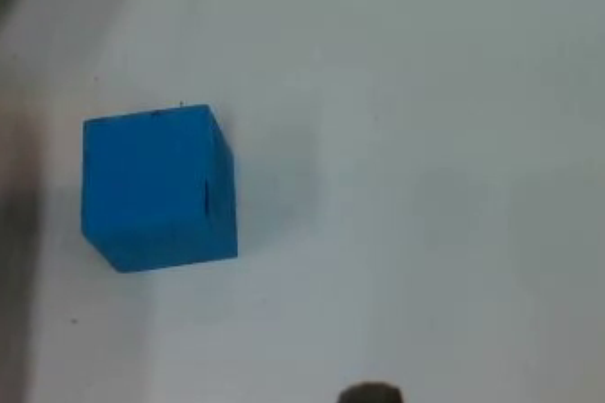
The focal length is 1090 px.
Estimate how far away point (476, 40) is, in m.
0.513
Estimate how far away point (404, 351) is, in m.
0.449
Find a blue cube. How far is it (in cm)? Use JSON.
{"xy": [159, 209], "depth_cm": 42.6}
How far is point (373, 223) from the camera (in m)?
0.475
